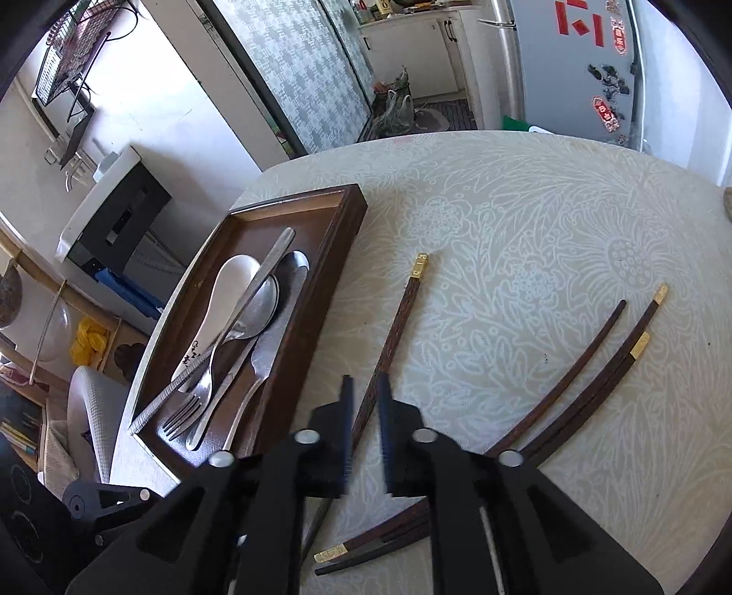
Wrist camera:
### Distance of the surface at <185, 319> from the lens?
25.5 cm.

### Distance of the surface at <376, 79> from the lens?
146.4 cm.

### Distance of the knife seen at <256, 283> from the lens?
20.4 cm.

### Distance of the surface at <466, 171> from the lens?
23.7 cm.

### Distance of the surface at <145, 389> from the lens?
21.0 cm.

